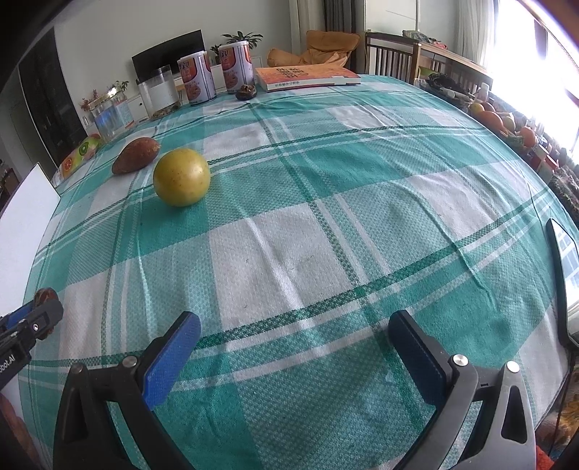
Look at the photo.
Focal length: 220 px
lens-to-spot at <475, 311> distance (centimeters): 10.2
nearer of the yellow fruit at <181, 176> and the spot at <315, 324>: spot at <315, 324>
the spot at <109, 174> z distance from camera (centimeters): 24.4
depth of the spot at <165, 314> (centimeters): 11.8
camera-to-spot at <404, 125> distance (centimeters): 24.2
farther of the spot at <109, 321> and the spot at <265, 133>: spot at <265, 133>
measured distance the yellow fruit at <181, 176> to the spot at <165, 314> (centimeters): 9.7
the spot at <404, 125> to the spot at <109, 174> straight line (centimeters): 43.8
